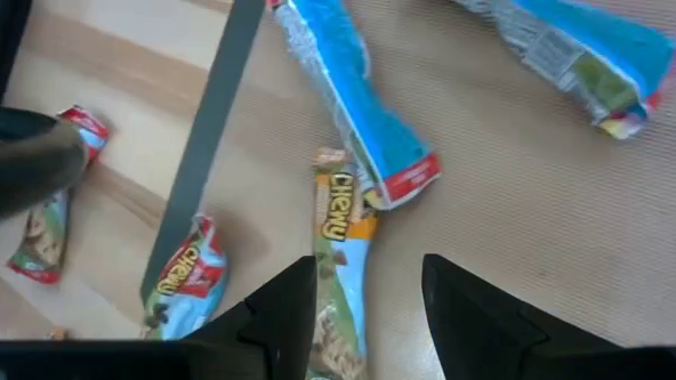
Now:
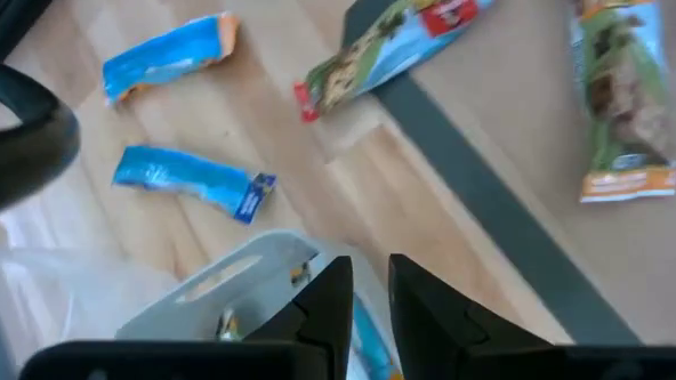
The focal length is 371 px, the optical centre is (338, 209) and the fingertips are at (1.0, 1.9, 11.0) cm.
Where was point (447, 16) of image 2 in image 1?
[200, 282]
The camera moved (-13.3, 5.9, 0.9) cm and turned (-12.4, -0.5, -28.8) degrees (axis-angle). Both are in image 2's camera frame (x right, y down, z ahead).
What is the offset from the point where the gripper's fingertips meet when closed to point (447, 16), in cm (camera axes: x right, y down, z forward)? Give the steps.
Match in image 1: (200, 282)
Lens distortion: small
With the camera's turn undone = (200, 282) rotated by (12.4, 0.5, 28.8) degrees = (205, 130)
Parallax in x = 205 - 447 = -242 px
Pixels from centre = 205 - 338 = -133 px
Depth = (focal length * move right - pixels from centre * move ahead) / parallax = (371 * (-13.3) - (-133) * 0.9) / (-242) = (-4934.3 - (-119.7)) / (-242) = -4814.6 / (-242) = 19.9 cm
Right of the camera ≈ 5.9 cm
Down from the camera ≈ -10.5 cm
From the fingertips = (right, down, depth) - fingertips = (5.9, -10.5, 19.9) - (1.0, 1.9, 11.0) = (4.9, -12.4, 8.9) cm
Between the fingers? no
